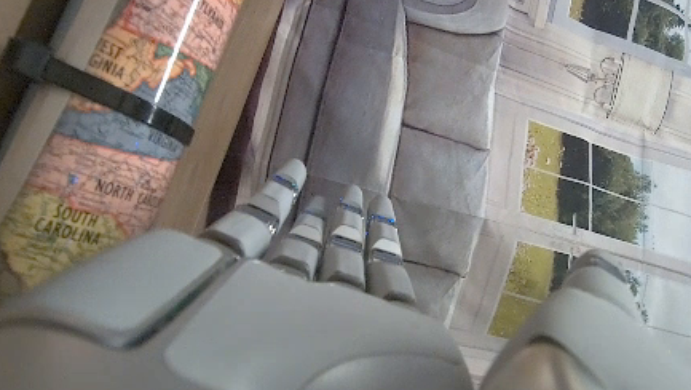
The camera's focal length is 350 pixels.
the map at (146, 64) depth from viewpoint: 0.175 m
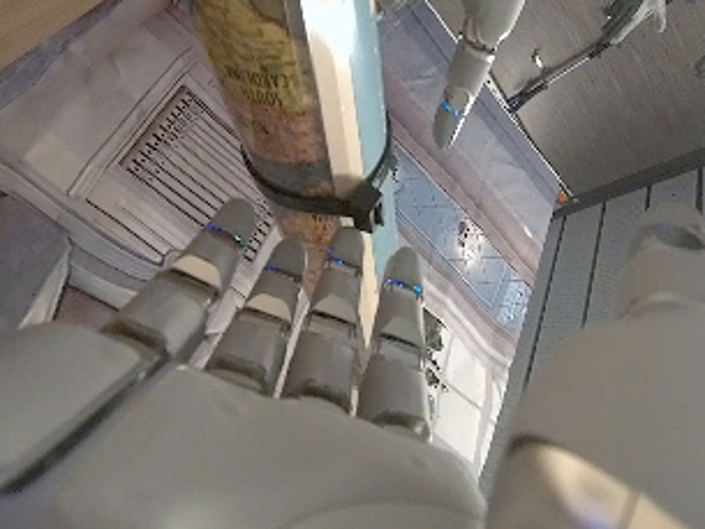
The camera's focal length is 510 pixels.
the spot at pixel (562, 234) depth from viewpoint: 2.100 m
